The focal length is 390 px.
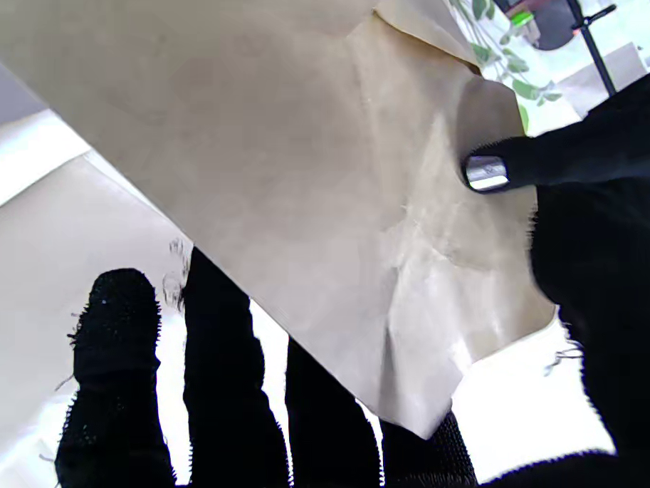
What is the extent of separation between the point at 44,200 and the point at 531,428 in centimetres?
74.2

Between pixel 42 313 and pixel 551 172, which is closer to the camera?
pixel 551 172

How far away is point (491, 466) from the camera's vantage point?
568 mm

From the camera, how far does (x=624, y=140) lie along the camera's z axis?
0.517 feet

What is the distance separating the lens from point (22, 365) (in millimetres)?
392

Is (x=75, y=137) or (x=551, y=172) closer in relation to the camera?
(x=551, y=172)

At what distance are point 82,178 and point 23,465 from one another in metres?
0.30

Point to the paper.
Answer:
(305, 167)

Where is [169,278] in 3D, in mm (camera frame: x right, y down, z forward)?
(-182, 40, 456)

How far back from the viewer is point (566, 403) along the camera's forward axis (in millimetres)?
642

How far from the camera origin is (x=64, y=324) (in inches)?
16.20

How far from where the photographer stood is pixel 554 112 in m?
0.92

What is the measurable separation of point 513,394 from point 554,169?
22.00 inches

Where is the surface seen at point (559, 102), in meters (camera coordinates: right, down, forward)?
(0.567, -0.343, 0.934)

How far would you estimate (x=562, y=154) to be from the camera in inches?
6.41

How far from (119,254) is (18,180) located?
130 millimetres

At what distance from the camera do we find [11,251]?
0.41 meters
